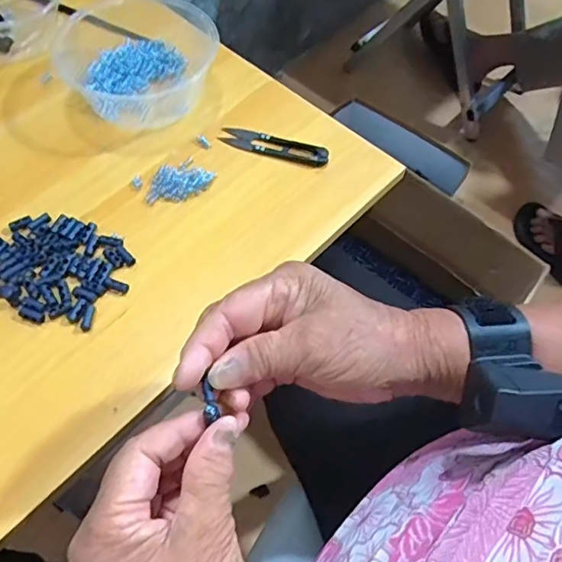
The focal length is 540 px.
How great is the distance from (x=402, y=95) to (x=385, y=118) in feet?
0.830

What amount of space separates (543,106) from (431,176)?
0.376 metres

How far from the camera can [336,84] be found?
1.213m

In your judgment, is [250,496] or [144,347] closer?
[144,347]

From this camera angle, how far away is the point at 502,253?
2.573 feet

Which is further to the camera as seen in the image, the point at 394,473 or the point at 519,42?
the point at 519,42

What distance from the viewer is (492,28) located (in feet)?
3.819

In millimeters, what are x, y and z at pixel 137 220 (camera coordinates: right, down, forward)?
(-119, -50, 445)

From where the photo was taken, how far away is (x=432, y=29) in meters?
1.289

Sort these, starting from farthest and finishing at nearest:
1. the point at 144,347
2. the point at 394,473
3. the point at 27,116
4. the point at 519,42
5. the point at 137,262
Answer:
the point at 519,42
the point at 27,116
the point at 137,262
the point at 144,347
the point at 394,473

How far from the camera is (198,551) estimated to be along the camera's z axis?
0.227m

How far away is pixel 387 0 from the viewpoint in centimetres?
129.3

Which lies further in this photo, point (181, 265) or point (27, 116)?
point (27, 116)

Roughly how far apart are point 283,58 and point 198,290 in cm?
84.6

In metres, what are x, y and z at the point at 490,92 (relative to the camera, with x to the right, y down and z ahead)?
(0.485, -0.435, 1.242)

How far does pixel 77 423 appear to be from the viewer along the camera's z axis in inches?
14.47

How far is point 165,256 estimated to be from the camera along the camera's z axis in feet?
1.397

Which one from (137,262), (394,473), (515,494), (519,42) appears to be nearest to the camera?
(515,494)

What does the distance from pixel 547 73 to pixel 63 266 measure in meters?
1.164

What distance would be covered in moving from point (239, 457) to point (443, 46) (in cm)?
104.4

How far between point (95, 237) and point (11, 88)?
195 mm

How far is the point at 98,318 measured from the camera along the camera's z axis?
40.1 cm

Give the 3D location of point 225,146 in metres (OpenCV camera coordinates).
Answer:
(-0.051, -0.123, 0.494)
